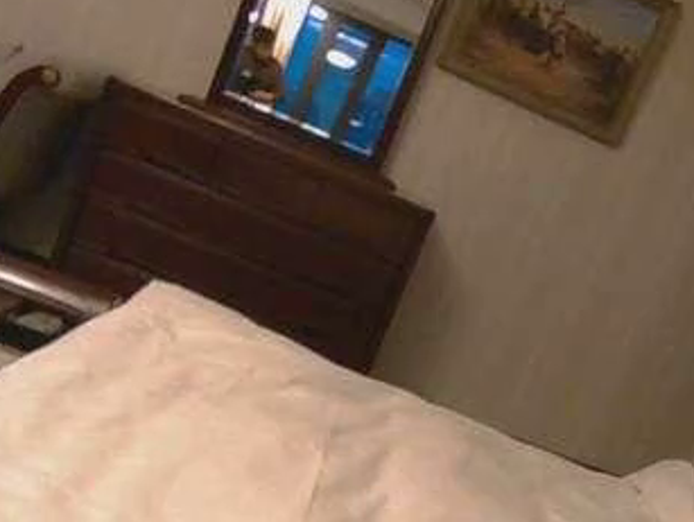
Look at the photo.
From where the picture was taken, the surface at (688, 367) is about 3.590 m away.
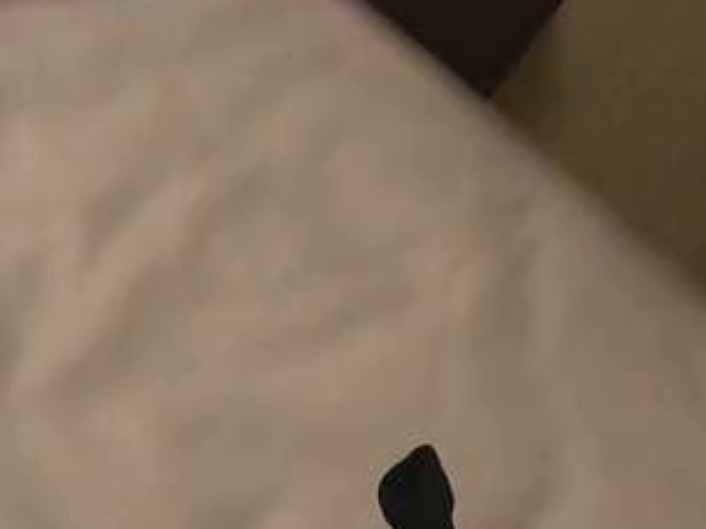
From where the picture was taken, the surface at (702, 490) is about 0.718 m away.
